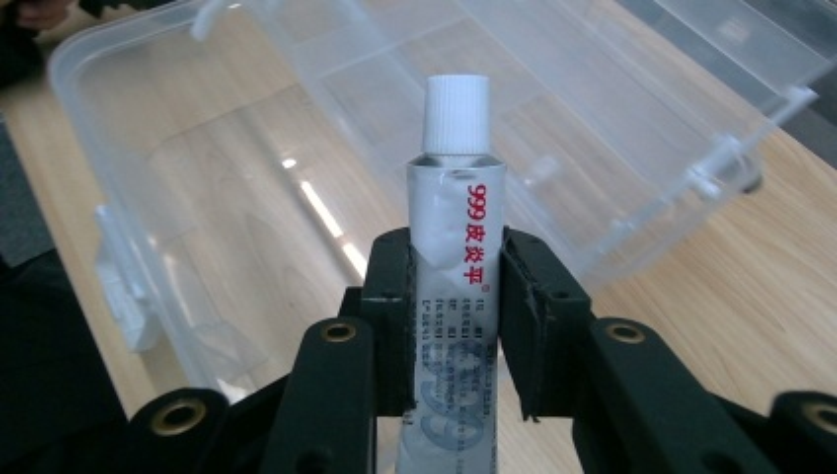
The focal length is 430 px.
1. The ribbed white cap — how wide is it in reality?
1.3 centimetres
